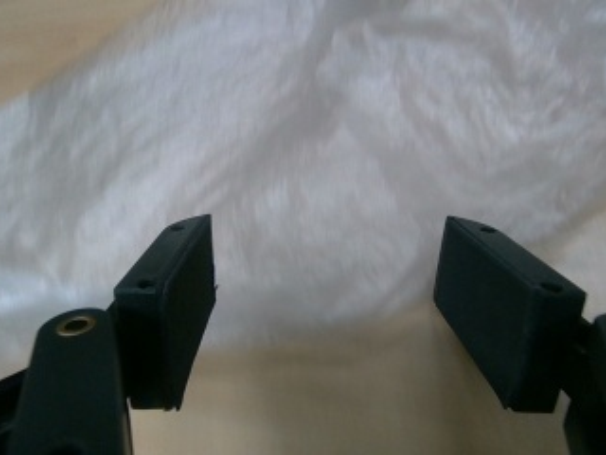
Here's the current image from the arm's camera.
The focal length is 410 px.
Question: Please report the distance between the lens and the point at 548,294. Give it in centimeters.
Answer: 6.6 centimeters.

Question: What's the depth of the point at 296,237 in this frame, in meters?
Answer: 0.129 meters.

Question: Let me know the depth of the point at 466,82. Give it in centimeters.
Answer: 13.9 centimeters.

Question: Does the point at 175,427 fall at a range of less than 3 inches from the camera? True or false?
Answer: False.

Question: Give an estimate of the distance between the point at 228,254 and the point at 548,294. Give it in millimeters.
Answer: 91 millimeters.

